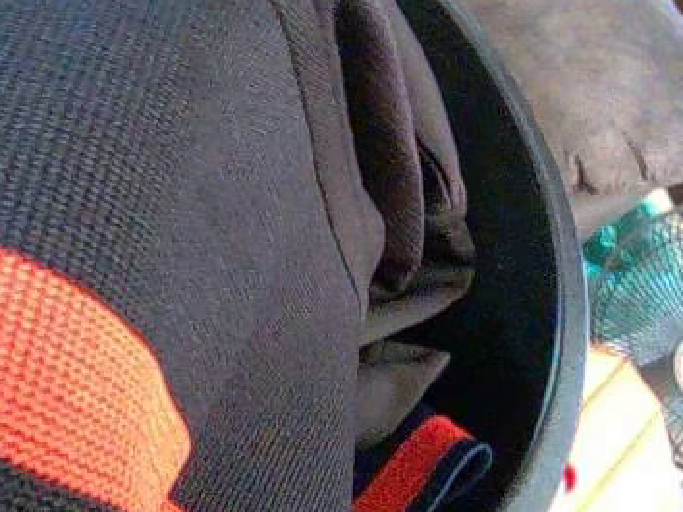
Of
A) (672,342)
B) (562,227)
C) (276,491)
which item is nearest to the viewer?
(276,491)

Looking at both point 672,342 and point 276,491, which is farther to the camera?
point 672,342

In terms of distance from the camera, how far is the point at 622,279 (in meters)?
0.96

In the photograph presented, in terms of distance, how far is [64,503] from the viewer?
0.06m

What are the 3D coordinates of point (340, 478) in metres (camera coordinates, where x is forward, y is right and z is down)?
(0.117, 0.000, 0.032)

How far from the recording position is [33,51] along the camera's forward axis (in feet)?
0.25

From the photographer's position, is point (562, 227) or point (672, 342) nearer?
point (562, 227)

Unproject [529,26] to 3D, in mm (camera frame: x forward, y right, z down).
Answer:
(789, 189, -232)

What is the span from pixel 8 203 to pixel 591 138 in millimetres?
745

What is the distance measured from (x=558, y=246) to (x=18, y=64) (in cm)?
23.3

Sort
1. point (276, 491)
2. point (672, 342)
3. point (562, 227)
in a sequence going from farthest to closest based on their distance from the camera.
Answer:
point (672, 342), point (562, 227), point (276, 491)

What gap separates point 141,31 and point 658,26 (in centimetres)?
84.1

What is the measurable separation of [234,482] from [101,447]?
1.47 inches

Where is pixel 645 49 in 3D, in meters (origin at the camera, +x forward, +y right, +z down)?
(0.796, 0.307, -0.210)

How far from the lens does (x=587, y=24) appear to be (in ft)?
2.59

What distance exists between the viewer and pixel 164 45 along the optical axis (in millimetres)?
89

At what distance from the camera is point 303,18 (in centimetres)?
12.3

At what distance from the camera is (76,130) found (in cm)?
7.3

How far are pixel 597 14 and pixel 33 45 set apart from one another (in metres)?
0.81

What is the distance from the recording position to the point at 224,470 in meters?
0.10

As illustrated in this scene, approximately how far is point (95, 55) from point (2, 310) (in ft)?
0.10

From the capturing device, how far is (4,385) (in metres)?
0.06
